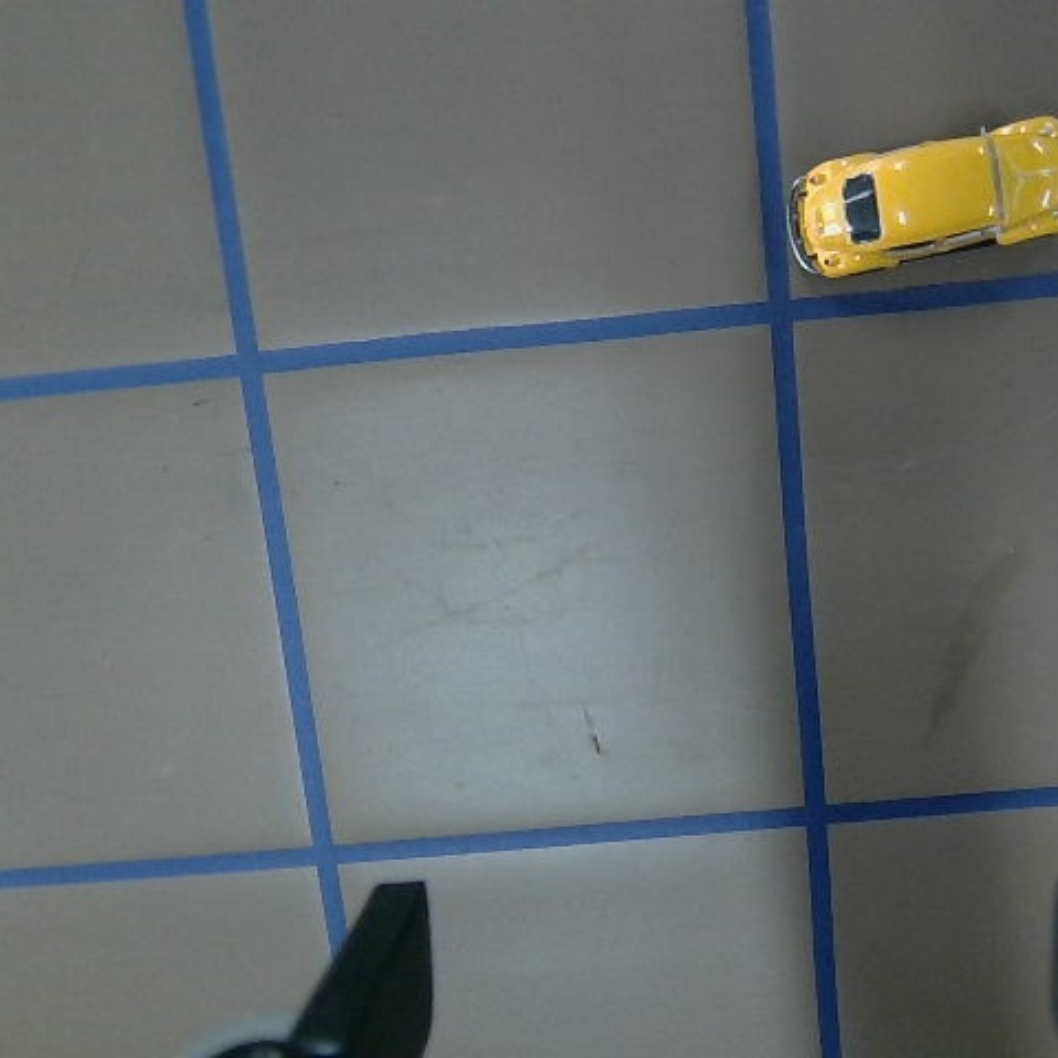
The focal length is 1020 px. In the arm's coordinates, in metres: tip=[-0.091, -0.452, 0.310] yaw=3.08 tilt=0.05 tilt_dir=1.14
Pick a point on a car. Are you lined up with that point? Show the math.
Car: at (1003, 186)
Spot straight below the gripper: (709, 549)
Error right in the image ≈ 0.119 m
Error up in the image ≈ 0.156 m
Image right, in the arm's axes = (cos(yaw), sin(yaw)) = (cos(3.08), sin(3.08)) = (-0.998, 0.062)
Image up, in the arm's axes = (-sin(yaw), cos(yaw)) = (-0.062, -0.998)
Move = error right × image right + error up × image up = 0.119 × (-0.998, 0.062) + 0.156 × (-0.062, -0.998) = (-0.128, -0.148) m
New position = tip + move = (-0.091, -0.452) + (-0.128, -0.148) = (-0.219, -0.600) m
Length of the move = √((-0.128)² + (-0.148)²) = 0.196 m
Lined up (within 0.02 m)? 0.196 ≥ 0.02, so no
